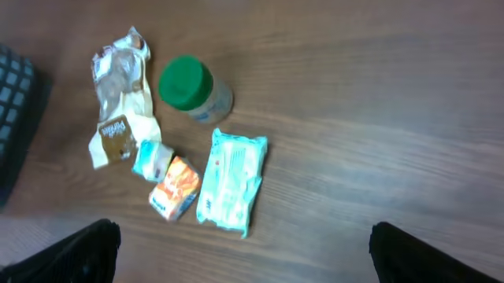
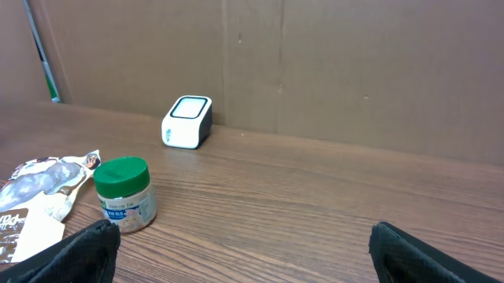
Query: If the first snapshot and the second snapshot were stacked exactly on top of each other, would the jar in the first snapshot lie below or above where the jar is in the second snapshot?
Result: above
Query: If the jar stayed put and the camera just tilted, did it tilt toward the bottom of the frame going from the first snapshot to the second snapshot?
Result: no
